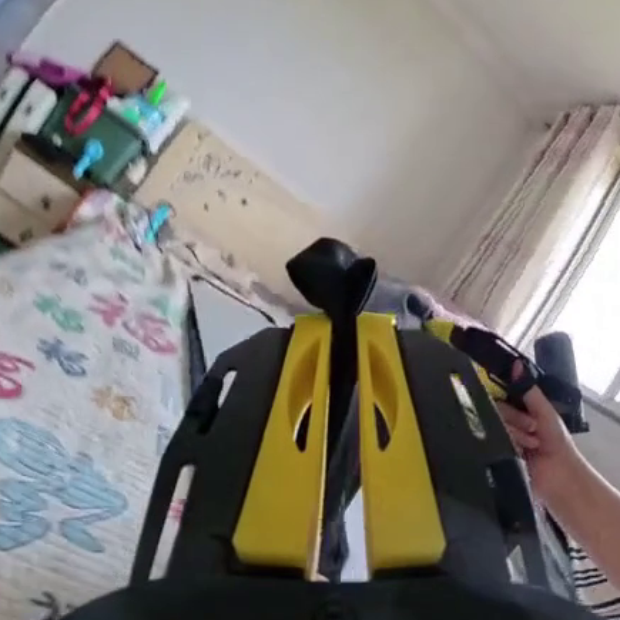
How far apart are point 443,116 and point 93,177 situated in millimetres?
2664

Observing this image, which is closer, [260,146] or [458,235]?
[260,146]

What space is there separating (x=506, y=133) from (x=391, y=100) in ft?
4.193

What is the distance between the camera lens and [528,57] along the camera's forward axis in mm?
2624

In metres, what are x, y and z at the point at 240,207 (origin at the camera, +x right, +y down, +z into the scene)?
(-0.477, -0.688, 2.636)

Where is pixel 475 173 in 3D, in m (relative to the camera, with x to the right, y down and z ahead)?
(1.442, -1.212, 3.211)

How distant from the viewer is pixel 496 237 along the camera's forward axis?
2.844 m

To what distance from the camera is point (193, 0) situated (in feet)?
7.091

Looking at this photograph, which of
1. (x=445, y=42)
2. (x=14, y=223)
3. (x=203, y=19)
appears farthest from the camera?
(x=445, y=42)

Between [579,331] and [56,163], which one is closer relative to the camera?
[56,163]

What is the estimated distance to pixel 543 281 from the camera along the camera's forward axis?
2.479 m

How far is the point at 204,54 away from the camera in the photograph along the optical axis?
90.68 inches

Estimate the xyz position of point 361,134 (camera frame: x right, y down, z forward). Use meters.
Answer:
(0.366, -1.306, 2.799)

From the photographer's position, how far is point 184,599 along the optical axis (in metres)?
0.049

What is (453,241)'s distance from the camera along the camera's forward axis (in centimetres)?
330.2

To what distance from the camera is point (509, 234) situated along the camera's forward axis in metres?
2.735

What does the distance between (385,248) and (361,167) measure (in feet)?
2.179

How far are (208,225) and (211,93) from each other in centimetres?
89.1

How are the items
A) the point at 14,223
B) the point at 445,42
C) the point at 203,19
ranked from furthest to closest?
the point at 445,42 → the point at 203,19 → the point at 14,223

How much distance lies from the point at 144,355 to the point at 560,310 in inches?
108.41

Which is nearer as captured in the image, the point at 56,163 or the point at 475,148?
the point at 56,163

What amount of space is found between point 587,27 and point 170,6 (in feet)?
9.336

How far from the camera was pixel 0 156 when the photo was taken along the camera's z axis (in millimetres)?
1694
